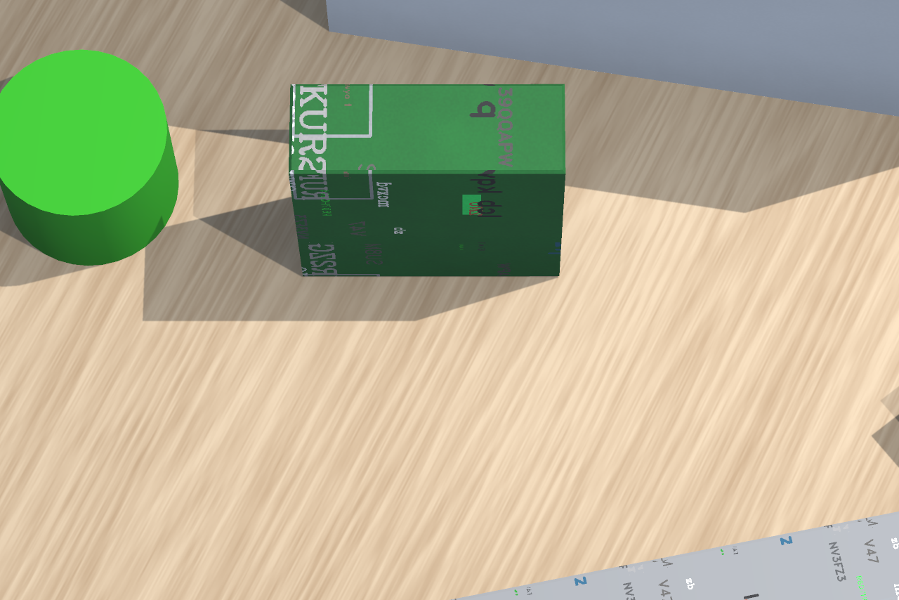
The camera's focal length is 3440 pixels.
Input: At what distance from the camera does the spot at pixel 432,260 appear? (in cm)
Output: 96.6 cm
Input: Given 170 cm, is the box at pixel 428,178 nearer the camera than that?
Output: yes
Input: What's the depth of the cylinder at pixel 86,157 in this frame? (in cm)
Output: 95.0 cm
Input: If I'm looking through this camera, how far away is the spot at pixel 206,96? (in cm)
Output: 99.8 cm
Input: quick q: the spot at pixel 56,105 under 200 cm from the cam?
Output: yes
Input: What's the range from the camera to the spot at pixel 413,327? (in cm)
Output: 97.3 cm
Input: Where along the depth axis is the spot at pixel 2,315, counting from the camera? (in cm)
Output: 97.6 cm
